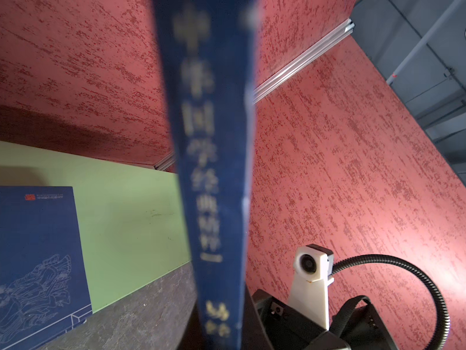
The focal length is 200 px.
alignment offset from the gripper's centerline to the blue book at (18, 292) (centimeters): left 17, then down 6
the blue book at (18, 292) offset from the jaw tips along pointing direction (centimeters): 4
